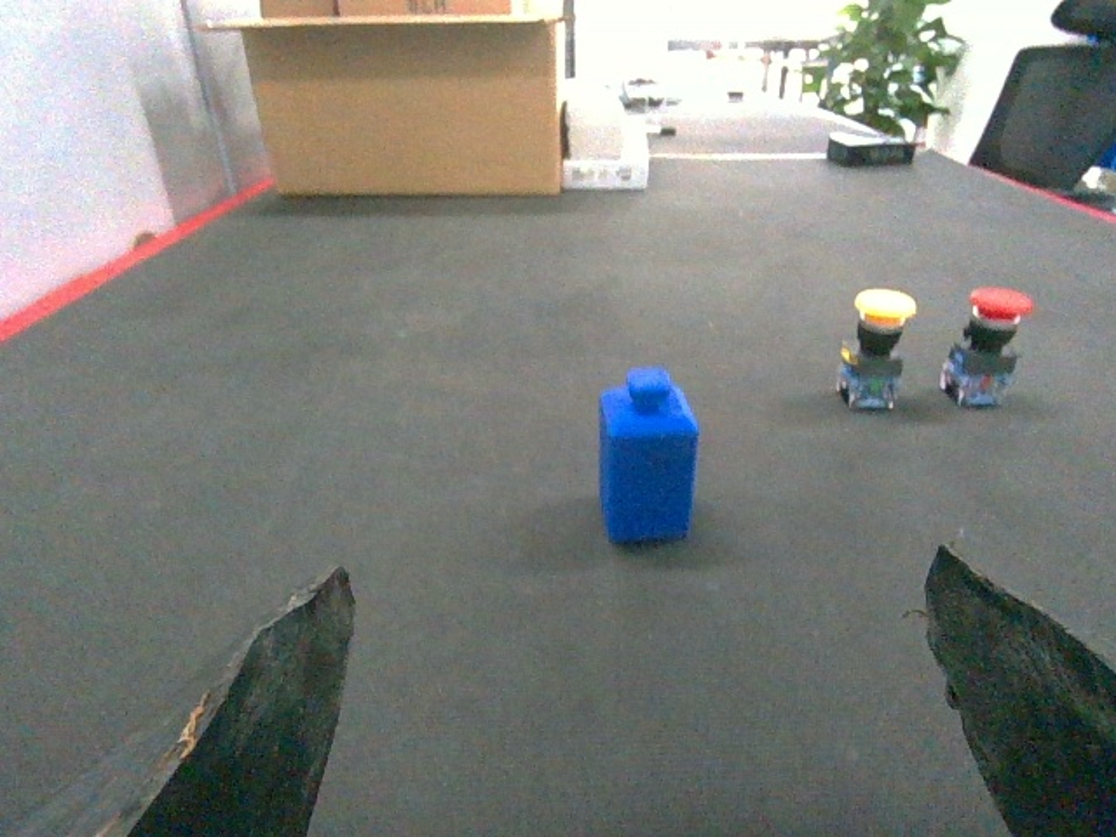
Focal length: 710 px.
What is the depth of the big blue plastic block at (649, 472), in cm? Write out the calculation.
Actual span ~ 9.4 cm
Endpoints: (649, 368), (649, 539)
Span in the image = 539 - 368 = 171 px
Distance = focal length * actual span / span in the image = 710 * 9.4 / 171 = 39.0 cm
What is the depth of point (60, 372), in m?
0.596
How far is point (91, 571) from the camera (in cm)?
37.9
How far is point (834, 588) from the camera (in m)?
0.359
